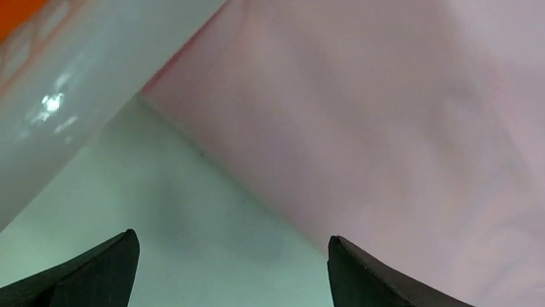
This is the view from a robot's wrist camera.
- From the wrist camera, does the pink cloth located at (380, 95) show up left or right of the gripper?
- Should be right.
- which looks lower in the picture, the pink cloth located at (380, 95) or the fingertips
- In the picture, the fingertips appear lower than the pink cloth located at (380, 95).
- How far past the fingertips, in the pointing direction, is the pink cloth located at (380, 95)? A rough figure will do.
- Still 0.08 m.
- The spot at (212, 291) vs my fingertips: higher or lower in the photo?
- In the photo, the spot at (212, 291) appears lower than the fingertips.
